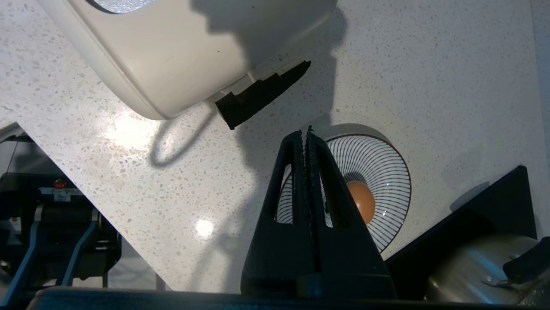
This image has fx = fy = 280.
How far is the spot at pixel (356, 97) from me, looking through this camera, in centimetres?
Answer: 33.6 cm
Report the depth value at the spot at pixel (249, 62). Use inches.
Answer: 5.5 in
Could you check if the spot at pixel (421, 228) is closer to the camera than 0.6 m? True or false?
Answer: True
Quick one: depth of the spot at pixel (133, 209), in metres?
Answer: 0.291 m
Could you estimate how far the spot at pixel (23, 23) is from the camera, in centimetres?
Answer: 22.5 cm
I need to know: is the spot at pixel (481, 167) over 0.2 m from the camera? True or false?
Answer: True
